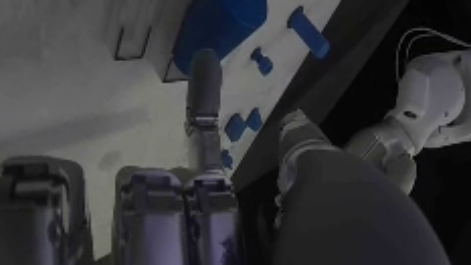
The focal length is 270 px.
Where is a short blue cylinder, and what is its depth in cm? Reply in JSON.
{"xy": [231, 5], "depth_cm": 12.6}
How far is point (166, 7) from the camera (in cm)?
14.0
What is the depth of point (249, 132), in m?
0.403
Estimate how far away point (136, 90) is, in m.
0.179
